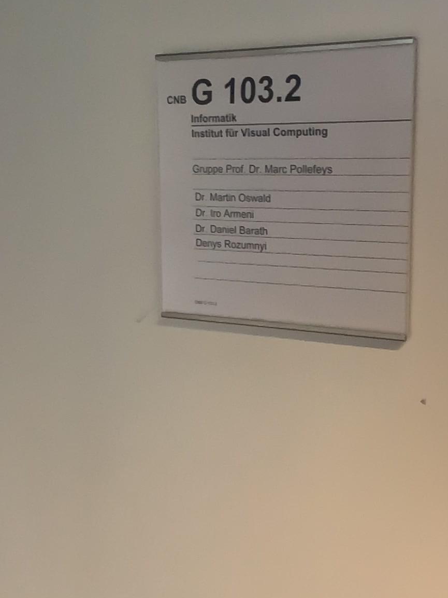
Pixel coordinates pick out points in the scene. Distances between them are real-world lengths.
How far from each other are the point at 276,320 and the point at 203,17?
245 millimetres

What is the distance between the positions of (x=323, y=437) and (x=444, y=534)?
0.11 m

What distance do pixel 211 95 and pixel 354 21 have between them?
0.13 metres

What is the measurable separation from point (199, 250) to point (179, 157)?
0.25 feet

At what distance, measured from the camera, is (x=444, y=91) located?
0.57 m

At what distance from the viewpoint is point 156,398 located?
0.72 m

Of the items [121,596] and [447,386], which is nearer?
[447,386]

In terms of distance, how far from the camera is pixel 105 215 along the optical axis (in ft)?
2.36

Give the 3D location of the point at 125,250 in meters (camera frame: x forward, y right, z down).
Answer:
(0.71, -0.08, -0.04)

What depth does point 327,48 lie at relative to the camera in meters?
0.61

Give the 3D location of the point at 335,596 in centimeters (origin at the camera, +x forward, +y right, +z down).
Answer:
(67, 9, 24)

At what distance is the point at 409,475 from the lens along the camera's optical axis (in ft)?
2.05

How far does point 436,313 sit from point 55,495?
1.34 feet

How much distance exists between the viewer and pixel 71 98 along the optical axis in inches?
28.2

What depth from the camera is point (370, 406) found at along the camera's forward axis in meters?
0.63

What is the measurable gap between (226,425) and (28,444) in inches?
8.7

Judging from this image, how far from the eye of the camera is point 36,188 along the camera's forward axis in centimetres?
75

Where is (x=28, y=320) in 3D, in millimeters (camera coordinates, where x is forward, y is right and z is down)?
(781, -181, 20)

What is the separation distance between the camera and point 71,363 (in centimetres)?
76
